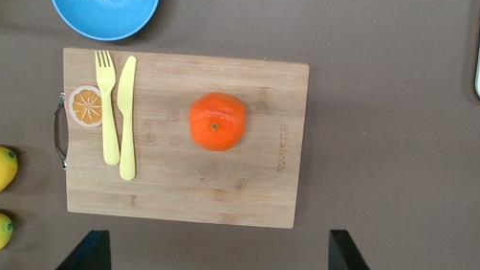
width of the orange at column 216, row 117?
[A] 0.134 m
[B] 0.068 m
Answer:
B
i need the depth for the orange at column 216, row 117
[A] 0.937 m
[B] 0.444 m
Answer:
B
